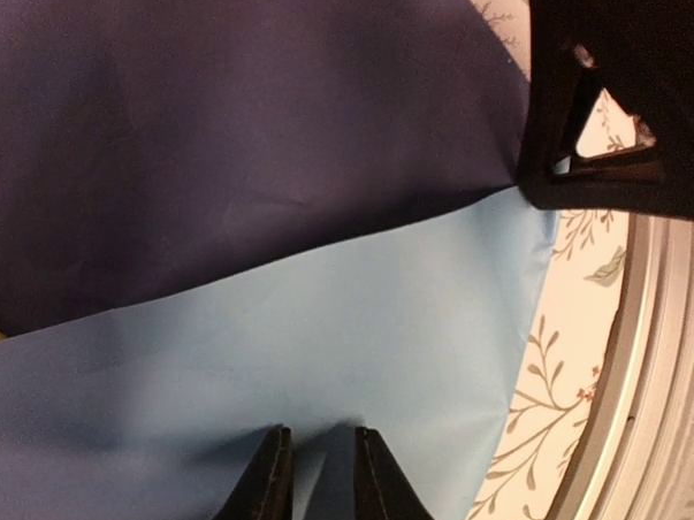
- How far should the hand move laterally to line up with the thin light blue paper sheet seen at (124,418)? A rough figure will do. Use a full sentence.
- The left-right offset of the thin light blue paper sheet seen at (124,418) with respect to the end effector is 5cm left.
